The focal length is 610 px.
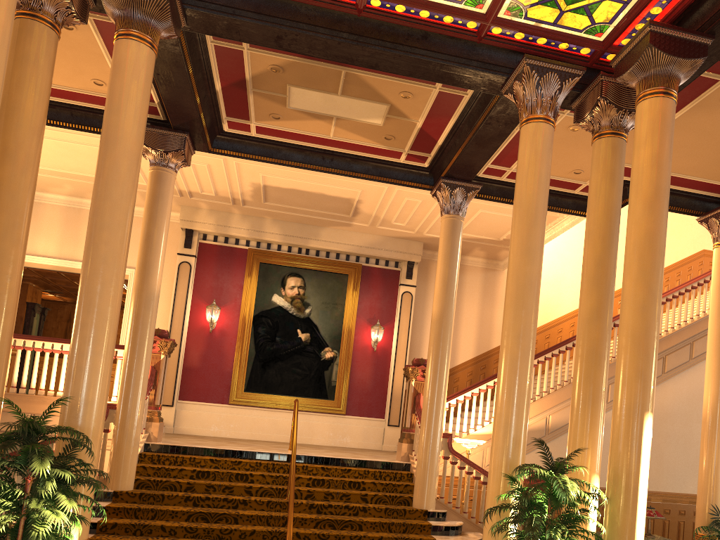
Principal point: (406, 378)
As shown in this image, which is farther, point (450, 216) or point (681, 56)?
point (450, 216)

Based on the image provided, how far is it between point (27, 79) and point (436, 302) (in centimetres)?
567

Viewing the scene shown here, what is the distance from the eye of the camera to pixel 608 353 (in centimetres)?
628

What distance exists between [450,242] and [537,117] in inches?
126

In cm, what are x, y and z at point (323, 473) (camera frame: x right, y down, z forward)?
(-130, 147, 953)

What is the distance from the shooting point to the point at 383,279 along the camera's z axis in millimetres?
14099

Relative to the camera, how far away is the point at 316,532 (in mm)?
8050

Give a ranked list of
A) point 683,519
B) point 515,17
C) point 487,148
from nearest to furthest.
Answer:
point 515,17, point 487,148, point 683,519

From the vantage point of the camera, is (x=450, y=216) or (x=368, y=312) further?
(x=368, y=312)

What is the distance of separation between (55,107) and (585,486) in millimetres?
8731

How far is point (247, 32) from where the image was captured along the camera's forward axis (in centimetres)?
611

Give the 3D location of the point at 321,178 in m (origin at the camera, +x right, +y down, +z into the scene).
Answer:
(-1.57, -3.52, 10.77)

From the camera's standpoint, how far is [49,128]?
9.70 meters

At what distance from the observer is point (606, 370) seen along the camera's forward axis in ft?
20.5

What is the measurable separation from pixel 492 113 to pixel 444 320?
3039 millimetres

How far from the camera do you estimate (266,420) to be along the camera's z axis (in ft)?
43.9

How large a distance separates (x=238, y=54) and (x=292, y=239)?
637cm

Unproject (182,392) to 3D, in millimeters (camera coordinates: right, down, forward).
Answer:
(-4817, 294, 13059)

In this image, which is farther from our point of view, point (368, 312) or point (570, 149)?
point (368, 312)

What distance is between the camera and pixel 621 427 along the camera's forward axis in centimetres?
541

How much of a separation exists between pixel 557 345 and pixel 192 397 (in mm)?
7651

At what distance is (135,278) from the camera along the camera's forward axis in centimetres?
840

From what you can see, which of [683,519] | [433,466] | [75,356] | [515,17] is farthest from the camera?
[683,519]
